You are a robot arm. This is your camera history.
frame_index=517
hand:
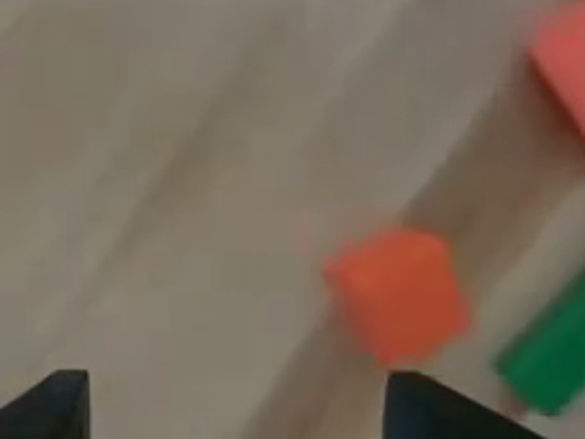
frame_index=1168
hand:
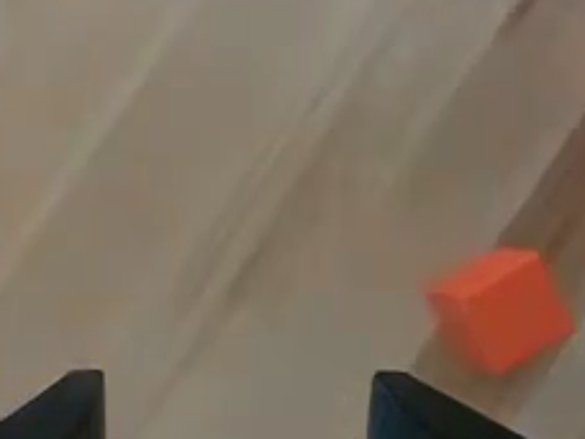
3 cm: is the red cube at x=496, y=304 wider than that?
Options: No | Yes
Yes
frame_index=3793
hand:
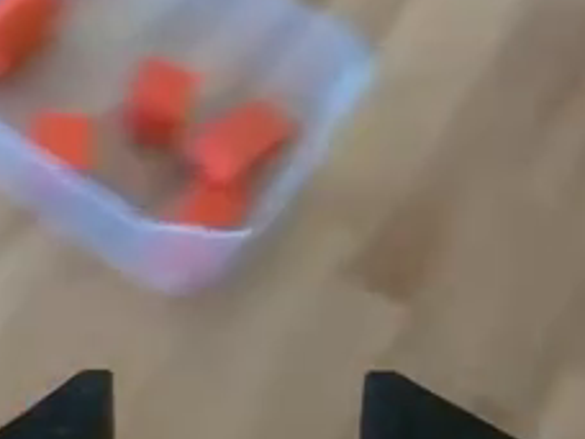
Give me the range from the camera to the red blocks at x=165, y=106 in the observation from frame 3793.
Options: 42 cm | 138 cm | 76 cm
42 cm
